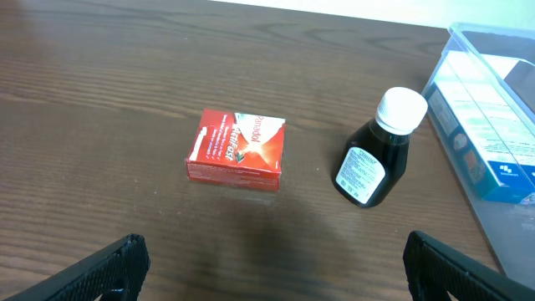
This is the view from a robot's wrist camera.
Along where the gripper points, the separation between its tips and the red box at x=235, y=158 is 14.4 cm.
The forward distance from the fingertips along the gripper's axis to the white cap is 10.6 cm.
In the wrist view, the vertical jog that puts the tool tip in line with the white cap is 1.7 cm up.
The off-center distance of the white cap from the gripper centerline is 9.0 cm to the right.
With respect to the fingers, the red box is located on the left.
